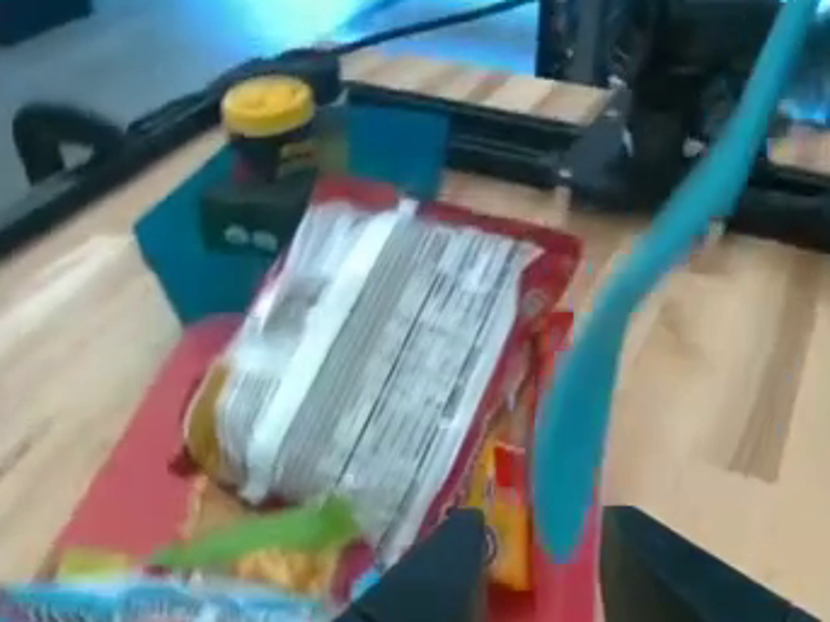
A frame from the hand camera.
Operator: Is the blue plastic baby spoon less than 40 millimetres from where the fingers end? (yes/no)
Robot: No.
